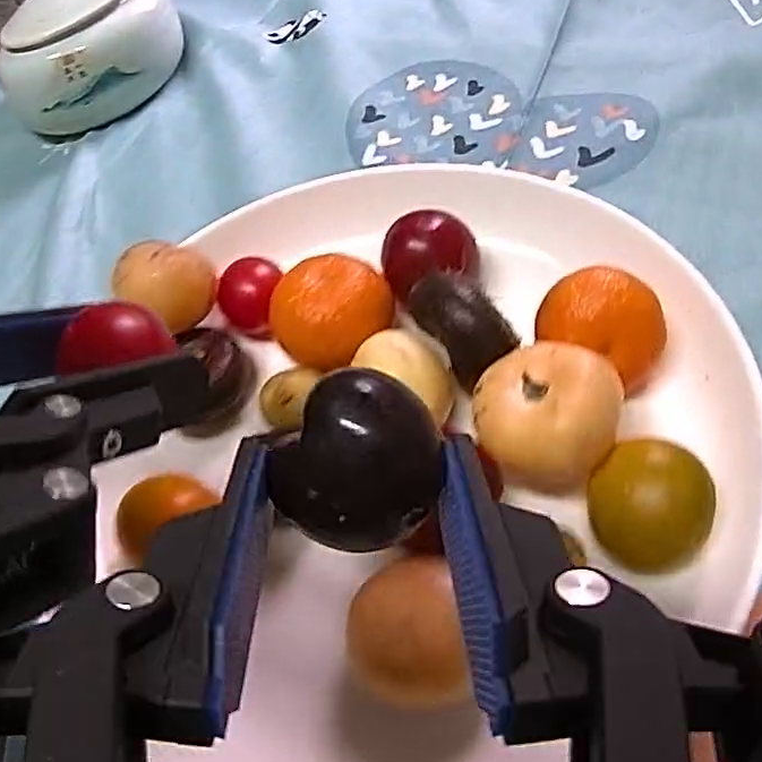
Prompt: I'm wondering whether the dark purple plum at (359,461) is less wide than 1.6 centimetres.
Response: nope

Prompt: Distance between the dark purple plum at (359,461) and the plate at (713,383) please
[centimetres] Roughly is fine. Spell it out.
Response: sixteen centimetres

Prompt: Need the farther of the plate at (713,383) and the dark purple plum at (359,461) from the camera.
Response: the plate

